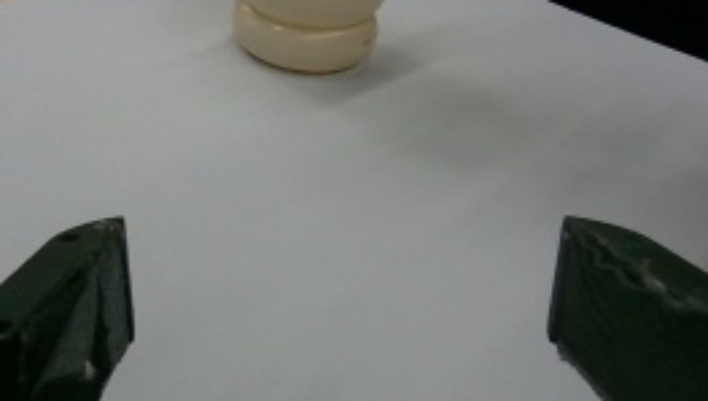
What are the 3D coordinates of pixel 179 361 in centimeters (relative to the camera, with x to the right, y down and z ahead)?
(-6.6, 6.1, 21.2)

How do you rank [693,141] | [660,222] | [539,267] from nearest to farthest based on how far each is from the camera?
[539,267] < [660,222] < [693,141]

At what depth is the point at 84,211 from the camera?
261 millimetres

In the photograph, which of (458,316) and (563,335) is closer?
(563,335)

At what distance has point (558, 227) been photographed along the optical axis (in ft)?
1.046

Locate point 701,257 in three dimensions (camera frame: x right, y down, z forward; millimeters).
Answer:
(181, 30, 323)

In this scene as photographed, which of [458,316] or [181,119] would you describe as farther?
[181,119]

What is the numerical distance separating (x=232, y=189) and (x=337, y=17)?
143 millimetres

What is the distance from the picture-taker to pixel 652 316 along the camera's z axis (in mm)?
78

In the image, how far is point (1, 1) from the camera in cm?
40.4

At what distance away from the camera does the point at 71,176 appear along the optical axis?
0.277m

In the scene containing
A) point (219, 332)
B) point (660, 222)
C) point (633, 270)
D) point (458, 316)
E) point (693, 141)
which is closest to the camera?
point (633, 270)

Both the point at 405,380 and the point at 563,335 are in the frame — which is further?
the point at 405,380

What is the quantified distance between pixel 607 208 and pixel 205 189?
0.222 m

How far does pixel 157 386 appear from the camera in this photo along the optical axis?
0.666 feet

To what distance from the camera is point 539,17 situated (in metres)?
0.552

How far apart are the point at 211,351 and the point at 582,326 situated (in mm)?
160

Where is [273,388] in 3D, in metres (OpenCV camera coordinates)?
(-0.030, 0.069, 0.212)

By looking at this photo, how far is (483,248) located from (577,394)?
0.081 m

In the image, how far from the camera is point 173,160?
0.302 meters

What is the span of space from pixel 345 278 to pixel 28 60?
0.252 meters

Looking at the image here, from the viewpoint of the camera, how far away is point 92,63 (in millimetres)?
362

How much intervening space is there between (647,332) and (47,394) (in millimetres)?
76
